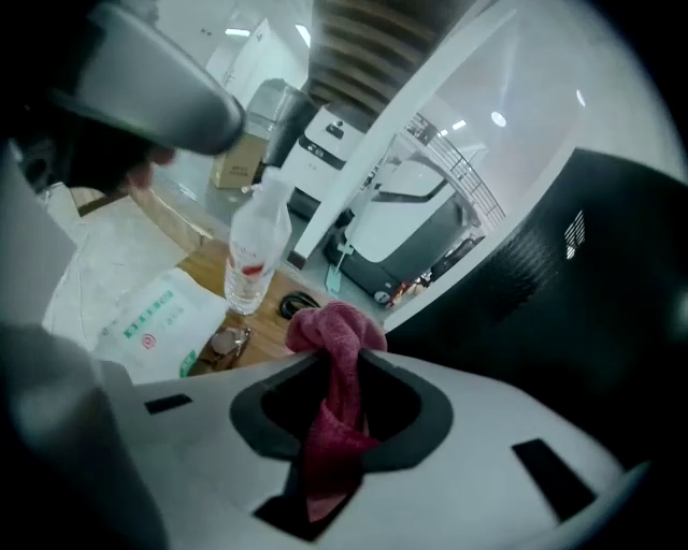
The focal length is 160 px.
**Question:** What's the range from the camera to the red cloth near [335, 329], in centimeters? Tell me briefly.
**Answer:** The red cloth near [335, 329] sits 10cm from the camera.

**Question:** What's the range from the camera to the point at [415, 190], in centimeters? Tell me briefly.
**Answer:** The point at [415, 190] sits 96cm from the camera.

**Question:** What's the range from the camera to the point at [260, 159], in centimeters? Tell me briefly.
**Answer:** The point at [260, 159] sits 132cm from the camera.

